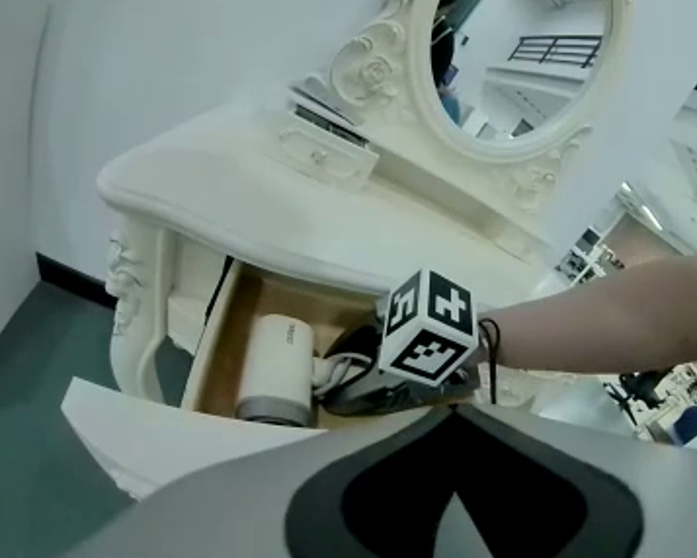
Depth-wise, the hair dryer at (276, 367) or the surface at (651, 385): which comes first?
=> hair dryer at (276, 367)
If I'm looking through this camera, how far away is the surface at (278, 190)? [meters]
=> 0.39
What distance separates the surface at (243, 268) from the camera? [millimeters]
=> 427
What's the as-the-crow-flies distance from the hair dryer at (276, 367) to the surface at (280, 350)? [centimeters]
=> 2
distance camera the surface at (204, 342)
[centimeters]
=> 27
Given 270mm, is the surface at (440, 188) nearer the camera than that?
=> No.
